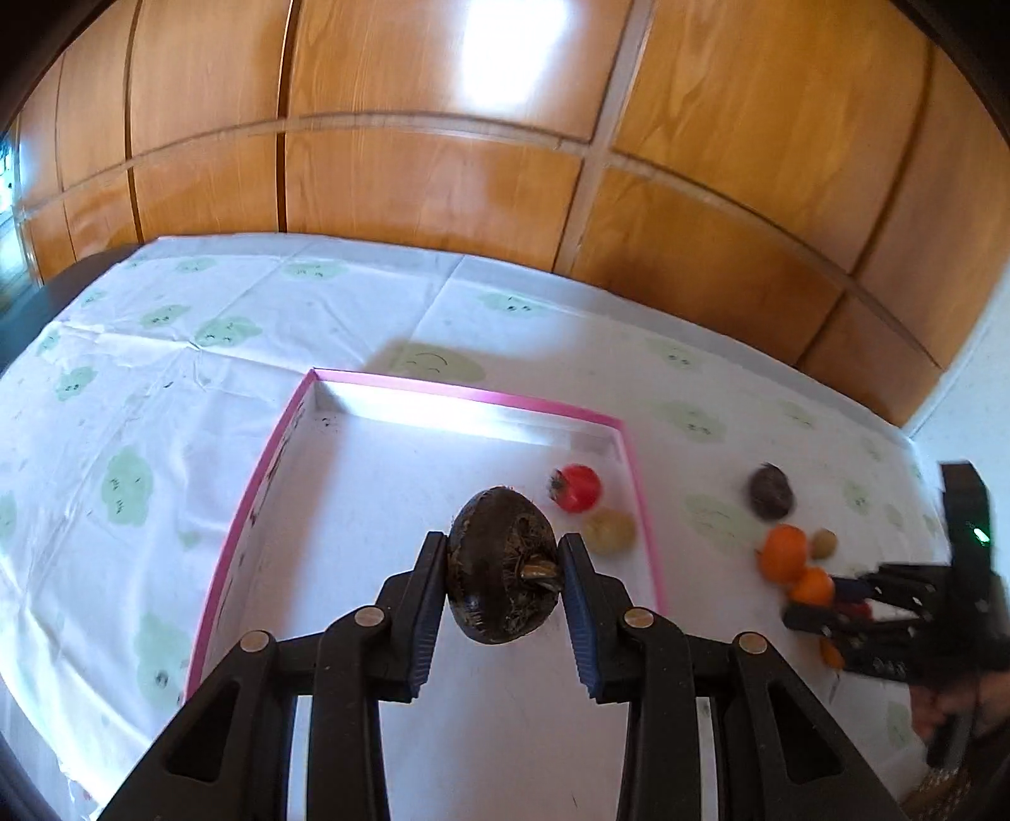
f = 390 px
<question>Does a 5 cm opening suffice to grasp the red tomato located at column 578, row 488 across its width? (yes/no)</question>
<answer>yes</answer>
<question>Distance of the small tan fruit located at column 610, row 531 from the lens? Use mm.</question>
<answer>Its depth is about 183 mm.</answer>
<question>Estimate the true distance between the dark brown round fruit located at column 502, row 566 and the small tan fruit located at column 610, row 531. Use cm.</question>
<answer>That's roughly 9.2 cm.</answer>
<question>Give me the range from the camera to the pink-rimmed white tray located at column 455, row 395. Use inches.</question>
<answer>8.4 in, roughly.</answer>
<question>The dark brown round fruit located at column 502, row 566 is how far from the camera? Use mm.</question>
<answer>Estimated at 107 mm.</answer>
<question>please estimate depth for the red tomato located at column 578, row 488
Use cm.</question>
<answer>Estimated at 19.3 cm.</answer>
